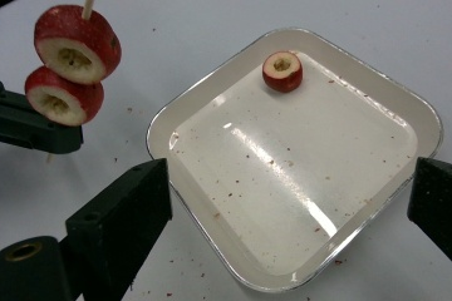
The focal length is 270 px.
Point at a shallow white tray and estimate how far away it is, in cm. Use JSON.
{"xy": [291, 162], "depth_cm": 17.7}
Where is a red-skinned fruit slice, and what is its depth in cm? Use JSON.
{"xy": [65, 100], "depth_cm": 12.6}
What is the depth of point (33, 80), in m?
0.121
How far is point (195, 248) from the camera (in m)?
0.165
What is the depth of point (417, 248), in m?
0.145
